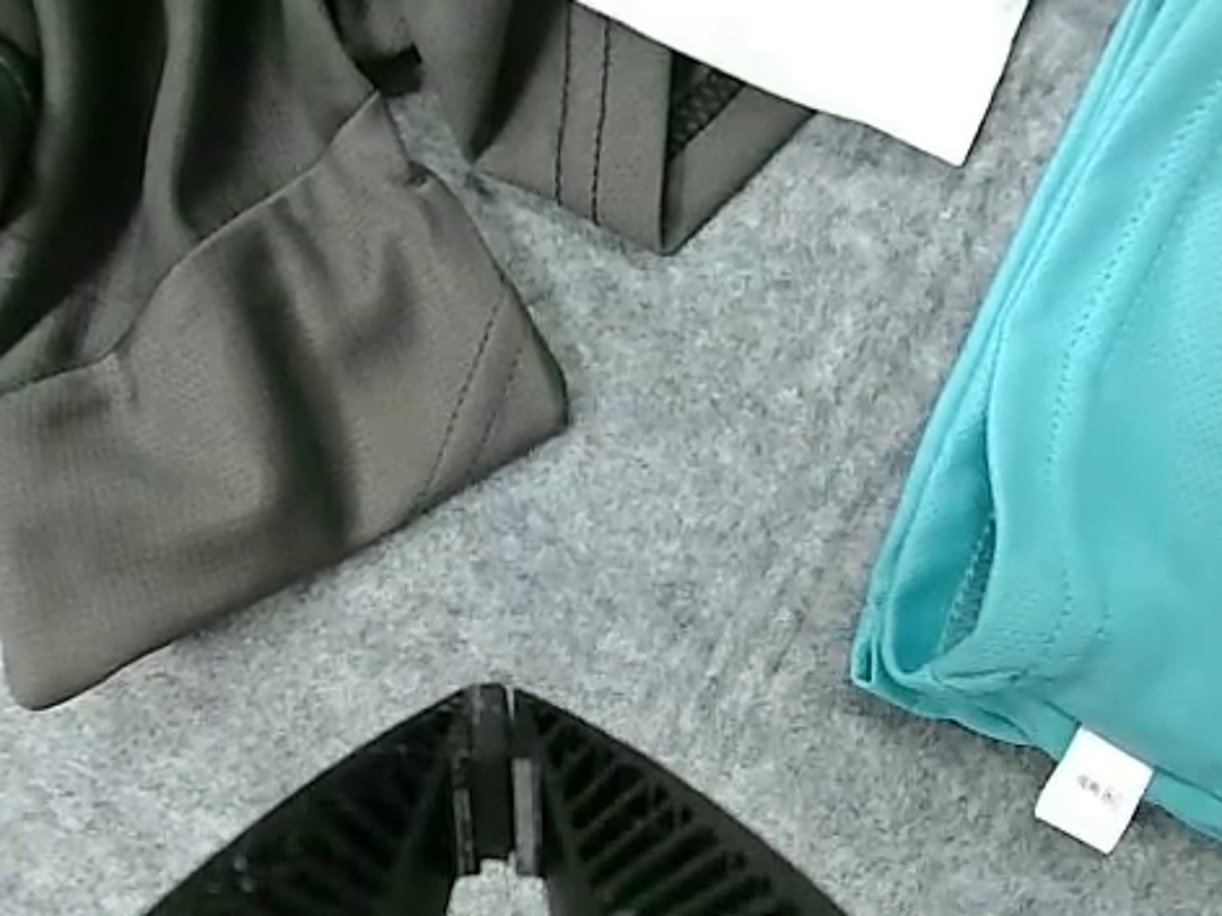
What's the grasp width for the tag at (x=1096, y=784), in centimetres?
1.4
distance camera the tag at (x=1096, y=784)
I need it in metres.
0.186
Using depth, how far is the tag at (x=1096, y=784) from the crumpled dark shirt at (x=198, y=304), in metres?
0.157
